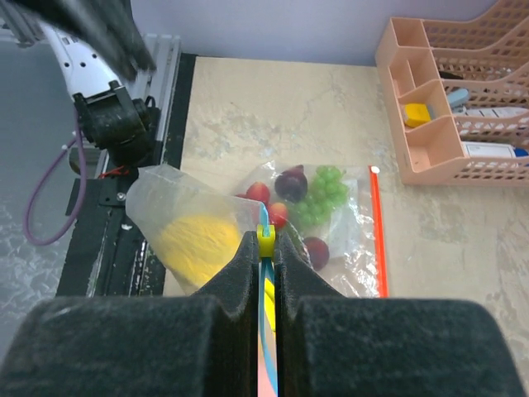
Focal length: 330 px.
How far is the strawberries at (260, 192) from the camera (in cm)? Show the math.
Physical size ≈ 3.3 cm
Endpoints: (249, 188), (270, 196)
Apparent size = √((270 − 249)² + (196 − 188)²) = 22 px
Distance from the camera = focal length × physical size ÷ apparent size = 330 × 3.3 ÷ 22 = 49.5 cm
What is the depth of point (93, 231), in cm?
48.9
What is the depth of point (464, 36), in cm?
65.7
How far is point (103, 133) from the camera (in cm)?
42.1
